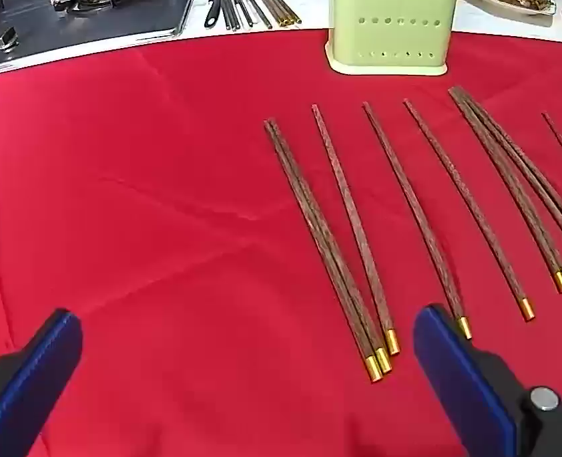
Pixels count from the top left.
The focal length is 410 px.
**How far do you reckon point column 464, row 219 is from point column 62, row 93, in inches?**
18.2

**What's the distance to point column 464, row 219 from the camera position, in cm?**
30.5

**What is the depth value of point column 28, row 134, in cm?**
38.9

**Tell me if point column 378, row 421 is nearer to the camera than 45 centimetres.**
Yes.

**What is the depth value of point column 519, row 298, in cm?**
25.5

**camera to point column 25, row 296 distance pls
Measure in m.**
0.266

